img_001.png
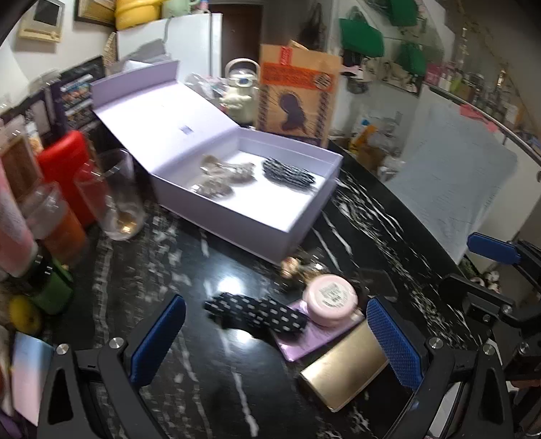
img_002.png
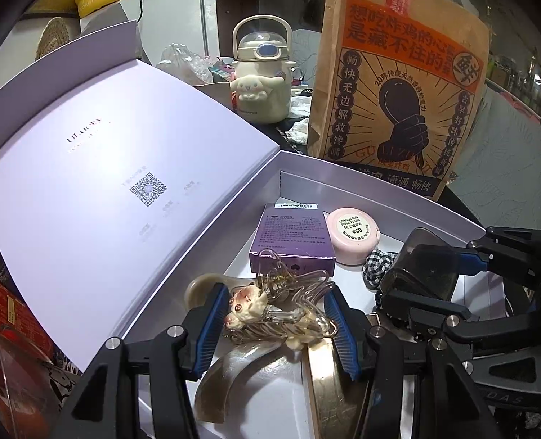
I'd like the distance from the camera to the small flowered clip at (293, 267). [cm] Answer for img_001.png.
22.0 centimeters
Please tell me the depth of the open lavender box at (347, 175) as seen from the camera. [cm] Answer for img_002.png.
17.6 centimeters
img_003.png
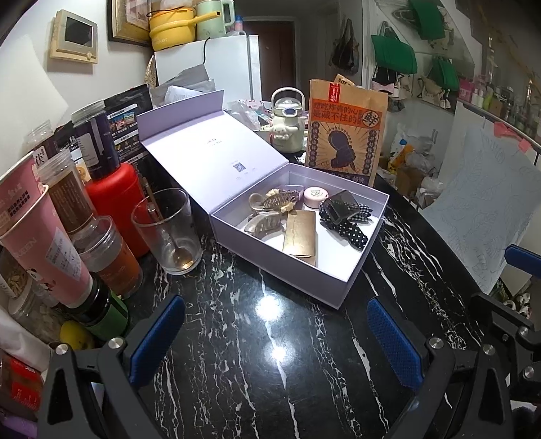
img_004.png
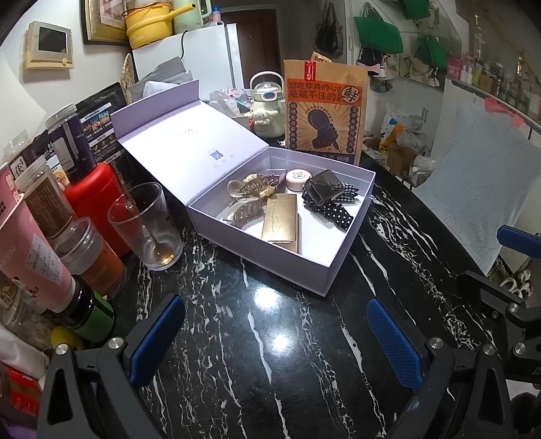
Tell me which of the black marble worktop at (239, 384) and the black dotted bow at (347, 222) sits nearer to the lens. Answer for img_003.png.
The black marble worktop
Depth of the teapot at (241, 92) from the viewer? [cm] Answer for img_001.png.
52.7 centimeters
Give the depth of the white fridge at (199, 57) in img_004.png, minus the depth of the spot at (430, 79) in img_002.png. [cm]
68.0 centimeters
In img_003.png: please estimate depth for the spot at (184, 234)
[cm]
28.1 centimeters
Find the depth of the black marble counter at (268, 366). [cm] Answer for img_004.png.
19.4 centimeters
